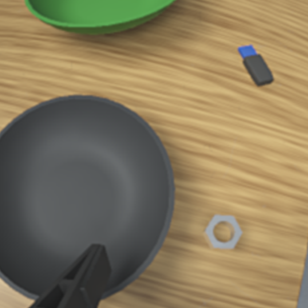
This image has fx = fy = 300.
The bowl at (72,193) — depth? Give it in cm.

17.9

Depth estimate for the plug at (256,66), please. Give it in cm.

21.3

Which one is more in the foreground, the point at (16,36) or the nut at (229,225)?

nut at (229,225)

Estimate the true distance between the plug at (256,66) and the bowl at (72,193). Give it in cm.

15.8

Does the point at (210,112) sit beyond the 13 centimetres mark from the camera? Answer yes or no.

yes

